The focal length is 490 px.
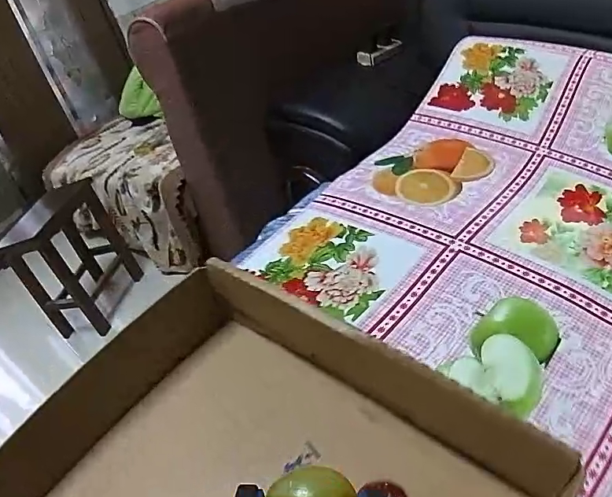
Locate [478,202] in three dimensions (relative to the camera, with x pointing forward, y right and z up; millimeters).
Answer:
(298, 109, 33)

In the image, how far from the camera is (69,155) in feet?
7.622

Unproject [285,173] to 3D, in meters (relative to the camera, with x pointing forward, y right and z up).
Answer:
(1.415, -0.060, 0.223)

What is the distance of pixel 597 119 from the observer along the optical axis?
0.310 m

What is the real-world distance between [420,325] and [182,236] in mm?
1435

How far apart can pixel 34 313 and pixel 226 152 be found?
1.395 meters

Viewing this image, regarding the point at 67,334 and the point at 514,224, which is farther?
the point at 67,334

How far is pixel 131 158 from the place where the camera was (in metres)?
1.844

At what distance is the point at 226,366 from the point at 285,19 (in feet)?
4.095

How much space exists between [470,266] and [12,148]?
10.021ft

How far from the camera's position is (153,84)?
120.2cm

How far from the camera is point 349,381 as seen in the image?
0.685 feet

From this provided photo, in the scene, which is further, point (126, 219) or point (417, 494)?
point (126, 219)

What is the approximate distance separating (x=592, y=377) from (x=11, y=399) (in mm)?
1970

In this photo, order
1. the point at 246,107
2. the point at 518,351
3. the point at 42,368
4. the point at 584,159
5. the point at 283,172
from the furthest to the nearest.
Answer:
the point at 42,368, the point at 283,172, the point at 246,107, the point at 584,159, the point at 518,351

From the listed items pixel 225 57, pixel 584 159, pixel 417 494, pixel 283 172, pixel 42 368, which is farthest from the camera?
pixel 42 368

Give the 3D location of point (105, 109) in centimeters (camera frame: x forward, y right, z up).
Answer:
(299.9, -132.0, 100.3)

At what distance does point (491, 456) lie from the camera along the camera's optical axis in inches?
6.12

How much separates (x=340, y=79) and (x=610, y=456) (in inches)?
52.30

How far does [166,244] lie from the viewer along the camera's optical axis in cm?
171.3

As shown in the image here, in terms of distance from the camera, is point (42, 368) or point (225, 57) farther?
point (42, 368)

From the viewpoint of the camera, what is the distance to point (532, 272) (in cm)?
24.0

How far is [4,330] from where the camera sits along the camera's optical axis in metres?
2.024
